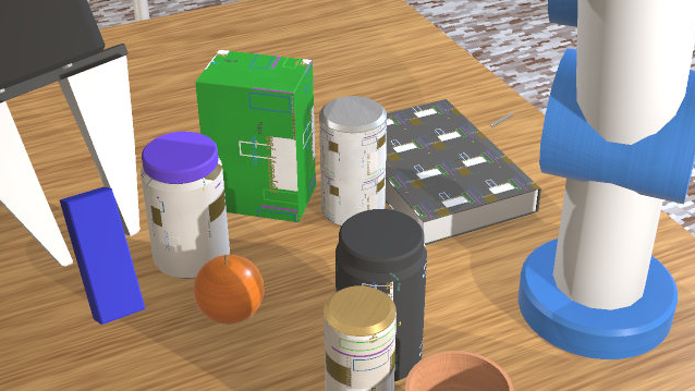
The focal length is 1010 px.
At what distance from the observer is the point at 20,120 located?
120.6 centimetres

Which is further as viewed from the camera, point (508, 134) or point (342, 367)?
point (508, 134)

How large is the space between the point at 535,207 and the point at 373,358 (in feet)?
1.24

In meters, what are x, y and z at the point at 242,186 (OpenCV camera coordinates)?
(-0.107, -0.009, 1.029)

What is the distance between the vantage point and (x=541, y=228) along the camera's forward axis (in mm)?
1030

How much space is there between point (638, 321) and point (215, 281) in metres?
0.37

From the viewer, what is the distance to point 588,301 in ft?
2.88

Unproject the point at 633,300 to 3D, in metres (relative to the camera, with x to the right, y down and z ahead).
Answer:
(0.249, 0.091, 0.882)

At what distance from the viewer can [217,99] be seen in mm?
974

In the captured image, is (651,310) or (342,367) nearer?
(342,367)

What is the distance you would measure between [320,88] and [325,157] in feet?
0.94

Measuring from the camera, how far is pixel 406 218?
2.684 ft

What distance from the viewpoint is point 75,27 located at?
48.2 centimetres

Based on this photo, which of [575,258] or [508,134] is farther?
[508,134]

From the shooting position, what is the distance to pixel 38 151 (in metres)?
1.15

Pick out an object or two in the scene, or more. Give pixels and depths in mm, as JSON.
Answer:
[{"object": "book", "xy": [451, 173], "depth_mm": 1057}, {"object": "box", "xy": [260, 131], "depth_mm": 983}, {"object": "can", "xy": [360, 364], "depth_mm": 735}]

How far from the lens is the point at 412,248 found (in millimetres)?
786

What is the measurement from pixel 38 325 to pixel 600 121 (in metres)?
0.53
